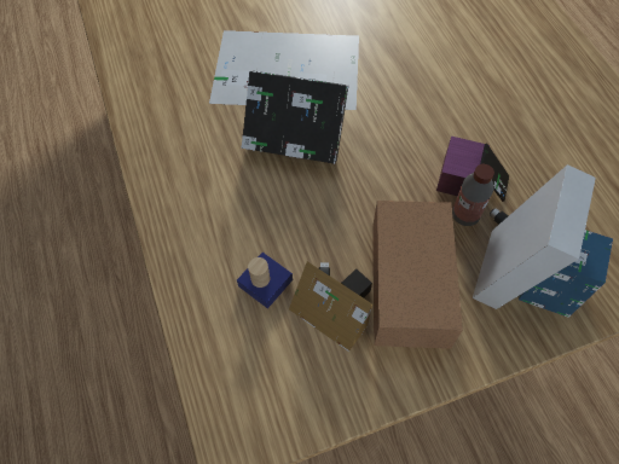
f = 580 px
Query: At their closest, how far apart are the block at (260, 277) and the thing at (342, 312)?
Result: 0.026m
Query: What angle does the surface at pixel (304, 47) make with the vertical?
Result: 90 degrees
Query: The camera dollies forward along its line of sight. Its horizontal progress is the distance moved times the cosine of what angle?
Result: 61 degrees
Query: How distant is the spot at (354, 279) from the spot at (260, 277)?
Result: 0.153m
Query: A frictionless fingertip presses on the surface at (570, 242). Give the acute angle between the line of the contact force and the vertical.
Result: 12 degrees
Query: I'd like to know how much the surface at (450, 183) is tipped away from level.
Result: 90 degrees
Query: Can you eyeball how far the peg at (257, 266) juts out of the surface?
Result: 0.047m
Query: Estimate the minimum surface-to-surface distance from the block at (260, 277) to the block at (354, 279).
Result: 0.082m
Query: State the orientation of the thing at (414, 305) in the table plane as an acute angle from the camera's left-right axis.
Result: 87 degrees
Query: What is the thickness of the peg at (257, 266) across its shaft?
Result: 0.031m
